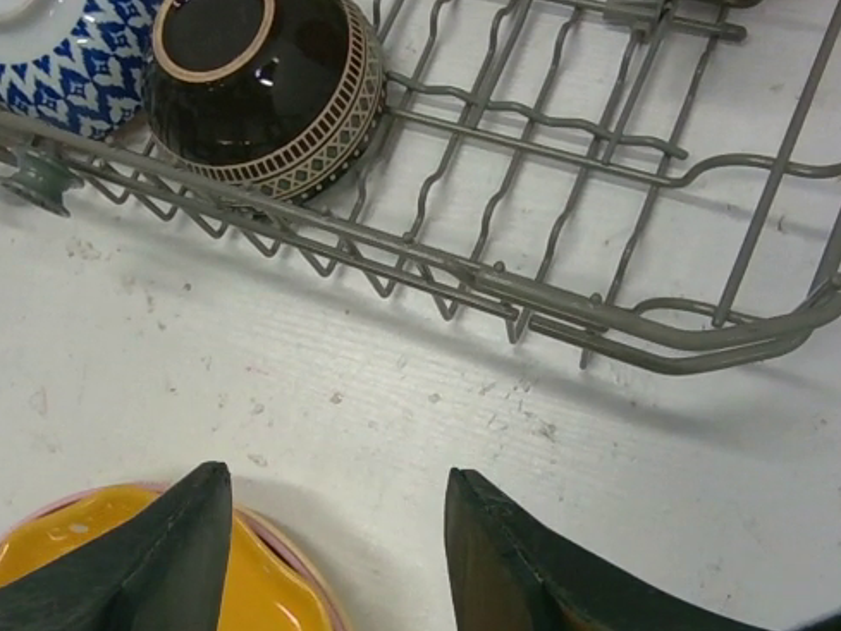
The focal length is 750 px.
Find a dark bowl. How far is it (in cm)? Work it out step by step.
Position in the image: (267, 71)
Opposite edges: (152, 56), (383, 107)
Size in the image = sqrt((383 - 152)**2 + (107 - 56)**2) = 237 px
Real size ~ 9.6 cm
Depth = focal length * real size / size in the image = 750 * 9.6 / 237 = 30.4 cm
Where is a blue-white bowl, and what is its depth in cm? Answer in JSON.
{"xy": [49, 31], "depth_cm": 32.8}
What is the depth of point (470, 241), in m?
0.324
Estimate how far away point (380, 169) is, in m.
0.341
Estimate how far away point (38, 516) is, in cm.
31.5
